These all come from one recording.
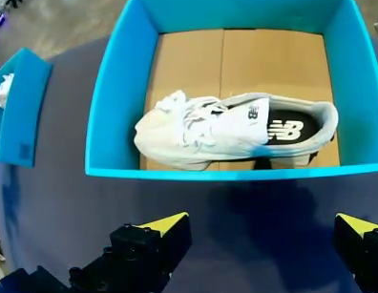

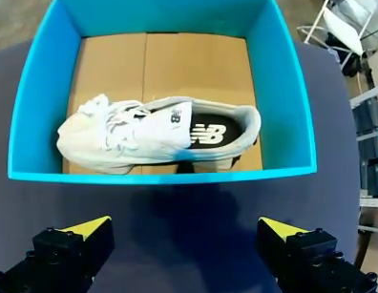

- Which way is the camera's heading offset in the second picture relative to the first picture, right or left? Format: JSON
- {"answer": "right"}
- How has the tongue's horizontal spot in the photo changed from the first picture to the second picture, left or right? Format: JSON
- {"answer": "left"}
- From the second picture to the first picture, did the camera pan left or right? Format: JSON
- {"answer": "left"}
